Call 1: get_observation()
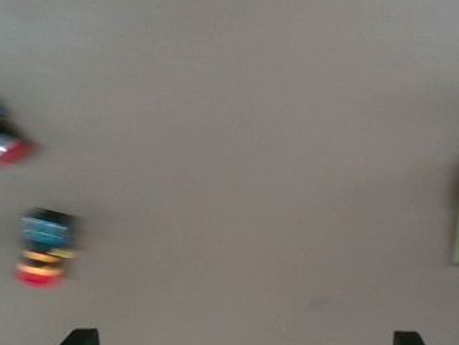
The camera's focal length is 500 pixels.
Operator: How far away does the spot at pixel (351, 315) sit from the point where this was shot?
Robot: 0.570m
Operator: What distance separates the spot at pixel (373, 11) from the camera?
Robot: 0.488m
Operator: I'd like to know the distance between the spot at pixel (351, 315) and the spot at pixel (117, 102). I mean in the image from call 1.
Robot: 0.353m
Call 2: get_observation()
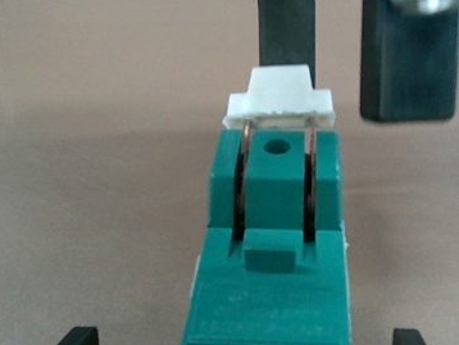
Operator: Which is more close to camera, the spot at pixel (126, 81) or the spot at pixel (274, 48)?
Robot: the spot at pixel (274, 48)
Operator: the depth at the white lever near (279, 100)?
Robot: 0.183m
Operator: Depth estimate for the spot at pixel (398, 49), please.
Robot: 0.126m
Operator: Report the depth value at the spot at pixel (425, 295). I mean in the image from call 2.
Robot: 0.170m
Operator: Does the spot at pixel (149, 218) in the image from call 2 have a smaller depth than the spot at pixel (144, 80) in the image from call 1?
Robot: yes
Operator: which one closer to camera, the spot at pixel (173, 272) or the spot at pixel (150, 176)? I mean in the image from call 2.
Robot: the spot at pixel (173, 272)
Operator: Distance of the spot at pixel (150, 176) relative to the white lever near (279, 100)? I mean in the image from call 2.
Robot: 0.083m
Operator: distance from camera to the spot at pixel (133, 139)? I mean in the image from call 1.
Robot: 0.531m
